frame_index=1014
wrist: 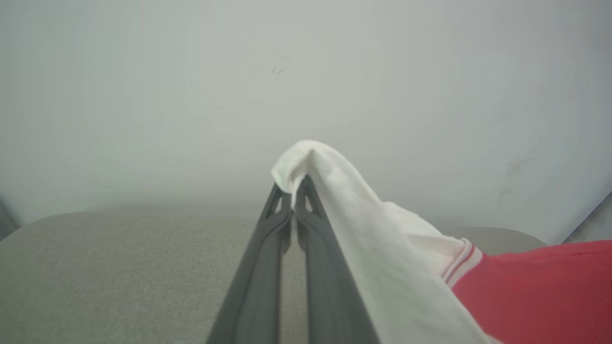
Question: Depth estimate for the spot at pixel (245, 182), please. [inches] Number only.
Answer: 23.3

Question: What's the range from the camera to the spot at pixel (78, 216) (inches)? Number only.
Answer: 15.6

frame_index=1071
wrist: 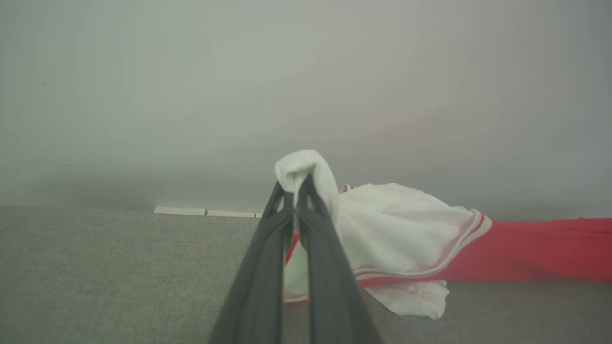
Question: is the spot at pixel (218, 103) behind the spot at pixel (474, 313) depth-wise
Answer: Yes

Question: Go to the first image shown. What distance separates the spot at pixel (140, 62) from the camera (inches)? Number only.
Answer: 17.2

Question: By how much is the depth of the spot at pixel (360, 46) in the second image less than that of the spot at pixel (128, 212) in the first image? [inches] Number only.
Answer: 6.4

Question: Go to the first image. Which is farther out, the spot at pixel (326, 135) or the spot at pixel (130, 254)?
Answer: spot at pixel (326, 135)

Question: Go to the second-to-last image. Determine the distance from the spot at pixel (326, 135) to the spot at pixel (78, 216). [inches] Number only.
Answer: 19.7

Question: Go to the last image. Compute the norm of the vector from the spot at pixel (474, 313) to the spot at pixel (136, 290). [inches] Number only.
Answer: 10.6

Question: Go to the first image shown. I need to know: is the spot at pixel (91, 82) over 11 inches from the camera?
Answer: Yes

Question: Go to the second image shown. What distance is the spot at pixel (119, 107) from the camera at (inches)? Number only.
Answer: 12.6

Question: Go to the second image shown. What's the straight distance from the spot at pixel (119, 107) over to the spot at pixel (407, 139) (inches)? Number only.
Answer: 16.2

